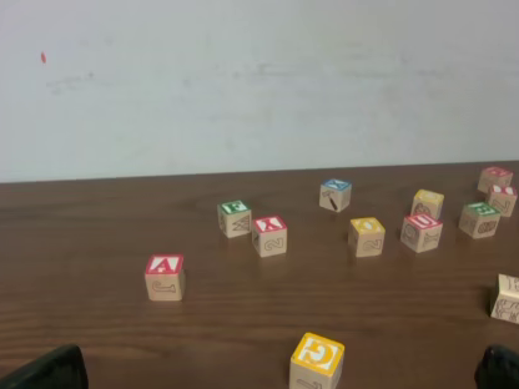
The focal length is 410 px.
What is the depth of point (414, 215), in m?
0.447
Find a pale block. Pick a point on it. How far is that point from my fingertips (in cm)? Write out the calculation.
Where the fingertips would meet: at (274, 368), depth ~ 9.5 cm
Pale block: at (366, 231), depth ~ 41.8 cm
Forward = object depth - fingertip depth = 41.8 - 9.5 = 32.3 cm
Right of the fingertips ~ 9.1 cm
Down from the fingertips ~ -2.7 cm
Straight-line distance = sqrt(forward**2 + right**2 + down**2) = sqrt(32.3**2 + 9.1**2 + (-2.7)**2) = 33.7 cm
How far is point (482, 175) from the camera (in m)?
0.567
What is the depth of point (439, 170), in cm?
64.1
